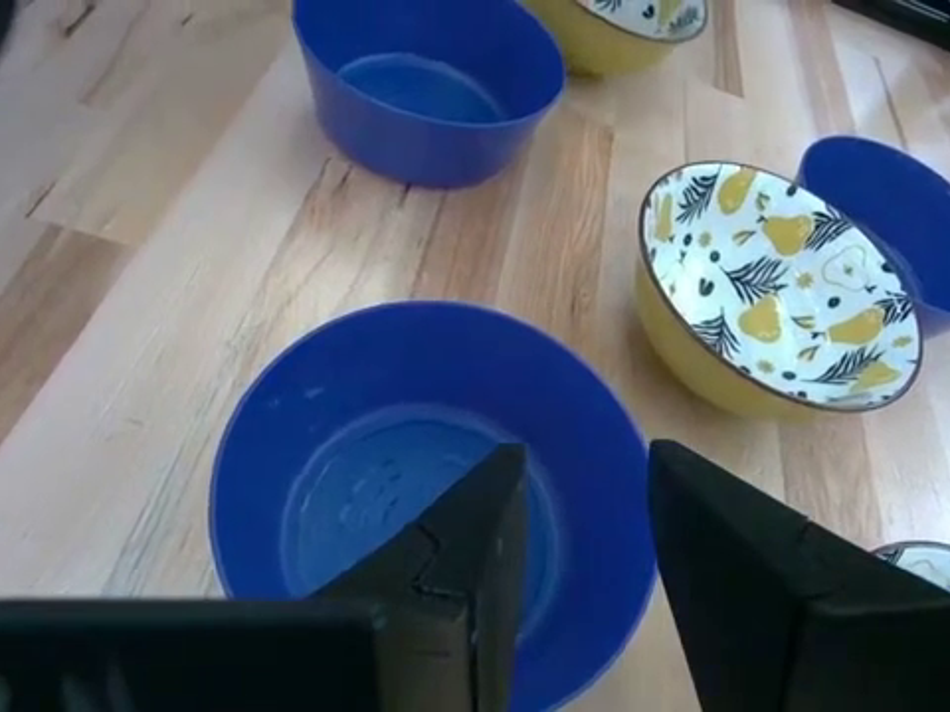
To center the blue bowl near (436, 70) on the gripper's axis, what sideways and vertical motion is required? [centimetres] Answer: left 6.4 cm, up 8.6 cm
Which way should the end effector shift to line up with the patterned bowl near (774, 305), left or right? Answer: right
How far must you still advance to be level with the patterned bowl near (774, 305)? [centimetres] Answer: 19.4 cm
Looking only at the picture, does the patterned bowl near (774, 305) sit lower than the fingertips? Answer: no
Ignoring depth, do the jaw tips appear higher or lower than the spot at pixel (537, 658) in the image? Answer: higher
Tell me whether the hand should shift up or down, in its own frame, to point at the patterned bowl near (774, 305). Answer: down
